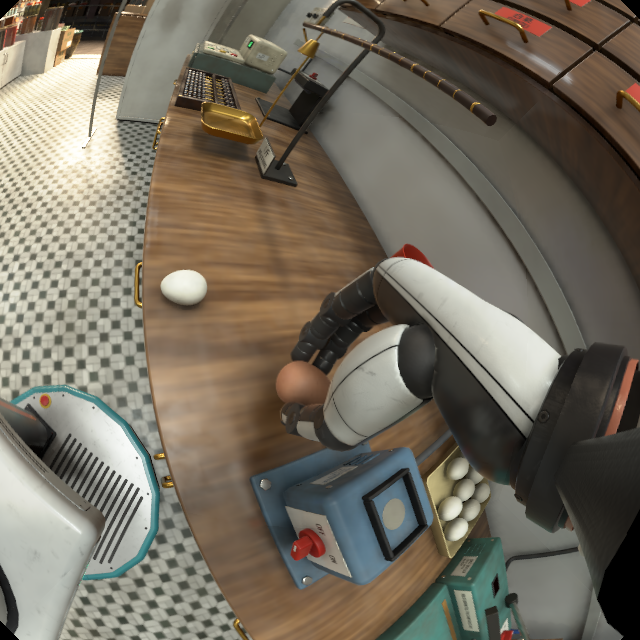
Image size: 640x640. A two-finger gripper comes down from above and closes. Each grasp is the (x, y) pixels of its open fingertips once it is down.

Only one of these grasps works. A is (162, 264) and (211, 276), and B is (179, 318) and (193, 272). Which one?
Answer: B

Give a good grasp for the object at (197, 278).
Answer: [[153, 287], [210, 297]]

